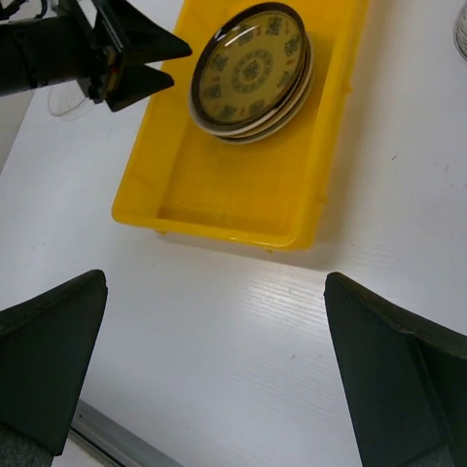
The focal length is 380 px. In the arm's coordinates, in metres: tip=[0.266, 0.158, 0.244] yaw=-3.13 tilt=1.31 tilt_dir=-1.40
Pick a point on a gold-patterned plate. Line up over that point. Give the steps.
Gold-patterned plate: pixel (251, 65)
Where the gripper would land: (363, 340)
Error right in the image: about -0.074 m
Error up in the image: about 0.310 m
Image right, in the arm's axes = (cos(yaw), sin(yaw)) = (cos(-3.13), sin(-3.13)) = (-1.000, -0.012)
Image up, in the arm's axes = (-sin(yaw), cos(yaw)) = (0.012, -1.000)
Move = error right * image right + error up * image up = -0.074 * (-1.000, -0.012) + 0.310 * (0.012, -1.000) = (0.078, -0.309) m
Target = tip + move = (0.266, 0.158) + (0.078, -0.309) = (0.344, -0.151) m
Length of the move = sqrt(0.078^2 + (-0.309)^2) = 0.319 m
Already lined up (within 0.02 m)? 0.319 >= 0.02, so no
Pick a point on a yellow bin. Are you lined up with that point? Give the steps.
Yellow bin: pixel (257, 194)
Where the gripper would land: (363, 340)
Error right in the image: about -0.092 m
Error up in the image: about 0.164 m
Image right, in the arm's axes = (cos(yaw), sin(yaw)) = (cos(-3.13), sin(-3.13)) = (-1.000, -0.012)
Image up, in the arm's axes = (-sin(yaw), cos(yaw)) = (0.012, -1.000)
Move = error right * image right + error up * image up = -0.092 * (-1.000, -0.012) + 0.164 * (0.012, -1.000) = (0.094, -0.163) m
Target = tip + move = (0.266, 0.158) + (0.094, -0.163) = (0.360, -0.005) m
Length of the move = sqrt(0.094^2 + (-0.163)^2) = 0.188 m
Lined up (within 0.02 m)? 0.188 >= 0.02, so no
